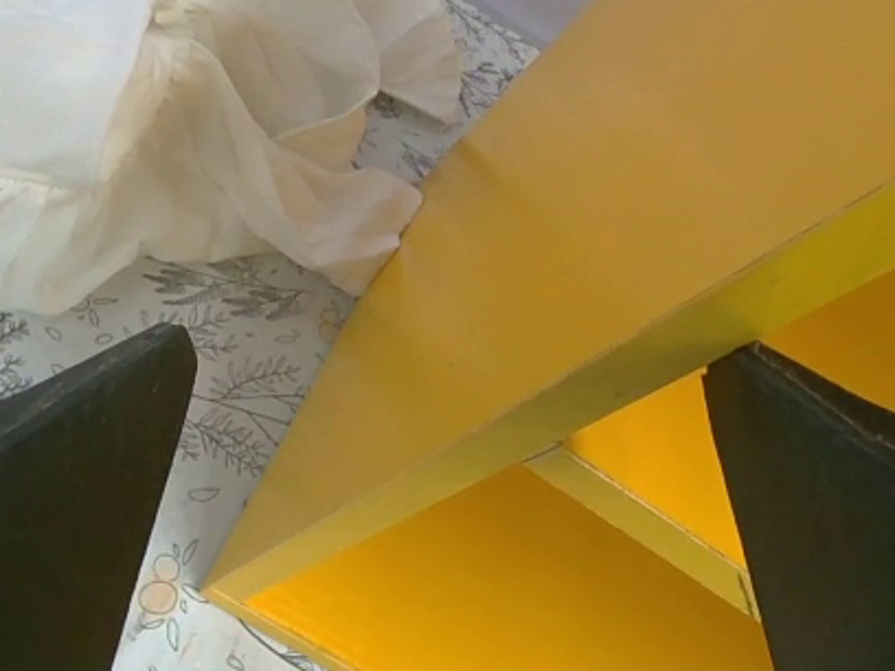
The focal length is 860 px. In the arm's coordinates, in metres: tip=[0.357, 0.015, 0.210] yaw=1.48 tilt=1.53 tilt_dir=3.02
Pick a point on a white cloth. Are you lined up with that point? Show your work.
White cloth: pixel (86, 3)
Where the gripper would land if lowered vertically: (126, 599)
Gap right in the picture ≈ -0.075 m
Gap up in the picture ≈ 0.155 m
Picture right, in the arm's axes = (cos(yaw), sin(yaw)) = (cos(1.48), sin(1.48)) = (0.091, 0.996)
Picture up, in the arm's axes = (-sin(yaw), cos(yaw)) = (-0.996, 0.091)
Move = gap right × picture right + gap up × picture up = -0.075 × (0.091, 0.996) + 0.155 × (-0.996, 0.091) = (-0.161, -0.061) m
Goal = tip + move = (0.357, 0.015) + (-0.161, -0.061) = (0.196, -0.046) m
Length of the move = √((-0.161)² + (-0.061)²) = 0.172 m
Lined up (within 0.02 m)? 0.172 ≥ 0.02, so no
